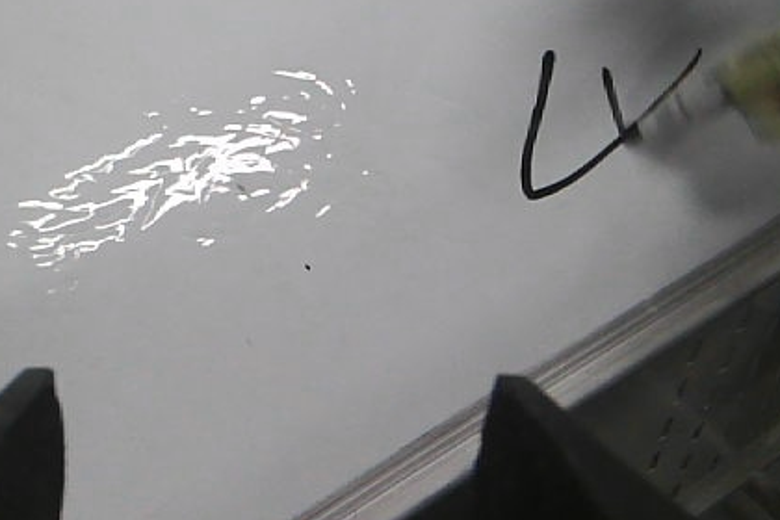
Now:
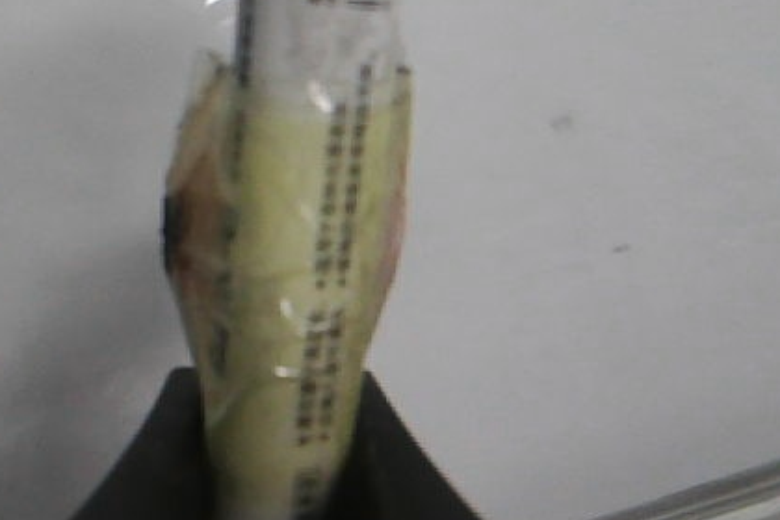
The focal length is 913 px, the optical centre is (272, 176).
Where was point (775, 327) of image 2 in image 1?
[431, 299]
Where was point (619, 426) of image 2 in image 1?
[344, 397]
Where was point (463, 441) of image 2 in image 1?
[231, 435]
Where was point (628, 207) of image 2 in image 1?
[292, 239]
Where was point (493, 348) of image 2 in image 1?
[230, 360]
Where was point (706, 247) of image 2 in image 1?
[358, 255]
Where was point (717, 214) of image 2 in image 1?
[357, 230]
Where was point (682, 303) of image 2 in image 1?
[356, 297]
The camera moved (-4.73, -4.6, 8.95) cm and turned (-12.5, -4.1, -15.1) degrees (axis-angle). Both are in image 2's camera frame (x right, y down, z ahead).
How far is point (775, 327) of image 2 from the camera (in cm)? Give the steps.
Same point in image 1: (431, 299)
Lens distortion: small
With the camera's turn undone = (431, 299) rotated by (12.5, 4.1, 15.1) degrees = (485, 147)
Parallax in x = 485 - 775 = -290 px
Pixels from centre = 485 - 272 = 213 px
Depth = (focal length * move right - pixels from centre * move ahead) / parallax = (913 * (-4.73) - 213 * 8.95) / (-290) = (-4318.49 - 1906.35) / (-290) = -6224.84 / (-290) = 21.5 cm
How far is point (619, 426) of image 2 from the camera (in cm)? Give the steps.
Same point in image 1: (344, 397)
Lens distortion: small
With the camera's turn undone = (344, 397) rotated by (12.5, 4.1, 15.1) degrees = (373, 216)
Parallax in x = 373 - 619 = -246 px
Pixels from centre = 373 - 272 = 101 px
Depth = (focal length * move right - pixels from centre * move ahead) / parallax = (913 * (-4.73) - 101 * 8.95) / (-246) = (-4318.49 - 903.95) / (-246) = -5222.44 / (-246) = 21.2 cm
